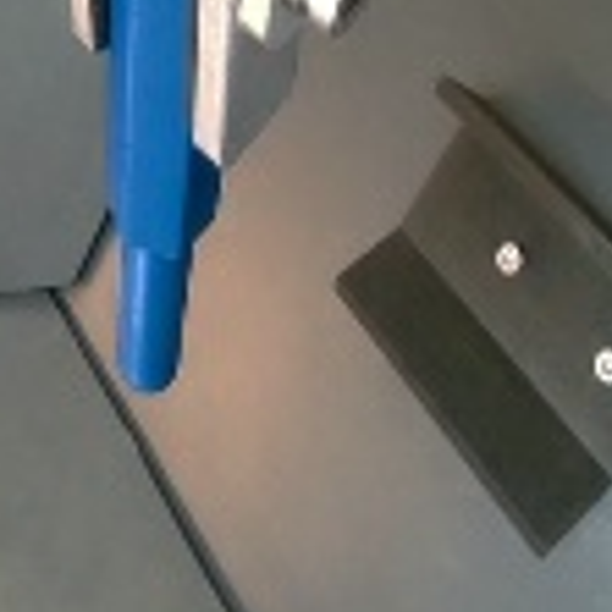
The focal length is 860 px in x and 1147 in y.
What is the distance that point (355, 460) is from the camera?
438mm

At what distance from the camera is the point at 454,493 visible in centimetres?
41.3

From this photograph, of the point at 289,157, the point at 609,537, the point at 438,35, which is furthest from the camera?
the point at 289,157

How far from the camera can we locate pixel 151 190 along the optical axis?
0.510ft

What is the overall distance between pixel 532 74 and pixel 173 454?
24.2 centimetres

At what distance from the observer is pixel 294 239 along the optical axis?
0.454 m

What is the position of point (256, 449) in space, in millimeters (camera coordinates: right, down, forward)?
(-27, 57, 465)

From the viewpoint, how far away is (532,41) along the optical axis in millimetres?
397

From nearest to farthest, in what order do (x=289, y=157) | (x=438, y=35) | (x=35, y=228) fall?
(x=438, y=35)
(x=289, y=157)
(x=35, y=228)

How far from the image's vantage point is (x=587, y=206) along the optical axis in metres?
0.368

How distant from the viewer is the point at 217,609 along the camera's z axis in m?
0.465

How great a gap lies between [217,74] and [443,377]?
27.3 cm

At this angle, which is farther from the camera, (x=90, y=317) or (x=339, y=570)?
(x=90, y=317)

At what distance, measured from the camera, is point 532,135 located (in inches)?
15.65

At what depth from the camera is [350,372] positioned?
43.9 cm

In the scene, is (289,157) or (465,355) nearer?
(465,355)

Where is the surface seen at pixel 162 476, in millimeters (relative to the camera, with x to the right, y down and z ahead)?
(-83, 74, 496)

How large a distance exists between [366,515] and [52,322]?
220 mm

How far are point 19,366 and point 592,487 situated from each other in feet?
1.051

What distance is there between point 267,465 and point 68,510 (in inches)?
4.56

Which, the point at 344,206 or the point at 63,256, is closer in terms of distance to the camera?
the point at 344,206

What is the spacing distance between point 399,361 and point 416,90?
0.102m

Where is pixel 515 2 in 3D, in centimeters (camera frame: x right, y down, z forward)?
(9.1, -10.2, 40.0)
